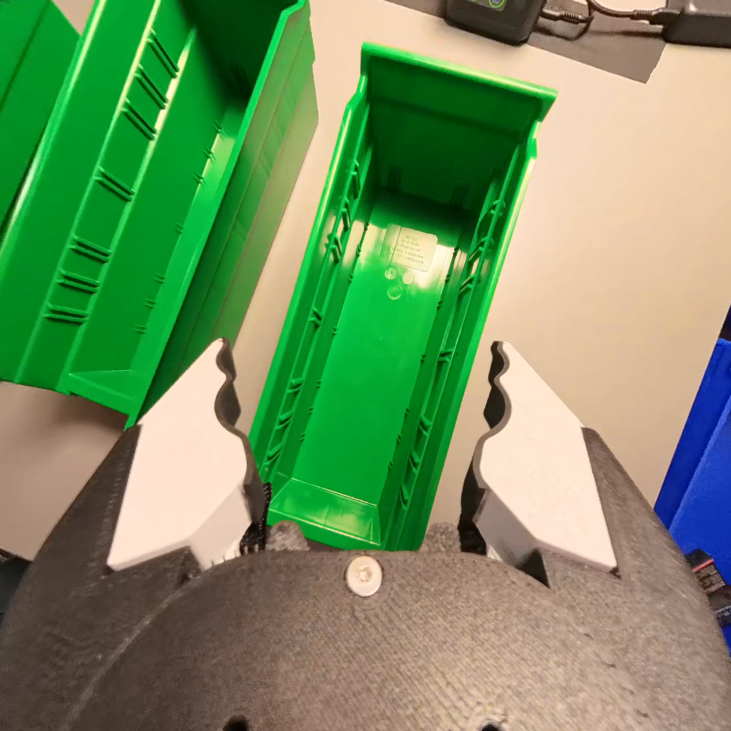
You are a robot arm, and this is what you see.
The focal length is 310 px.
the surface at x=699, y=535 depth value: 0.334 m
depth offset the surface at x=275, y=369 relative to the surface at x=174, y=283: -0.105 m
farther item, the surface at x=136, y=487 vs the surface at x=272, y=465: the surface at x=272, y=465
